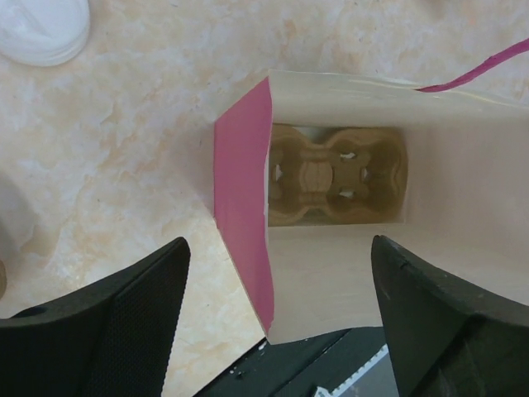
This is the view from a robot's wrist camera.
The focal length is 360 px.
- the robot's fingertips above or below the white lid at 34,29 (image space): below
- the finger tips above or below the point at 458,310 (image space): above
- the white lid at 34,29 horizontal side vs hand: left
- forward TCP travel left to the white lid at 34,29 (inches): 9.5
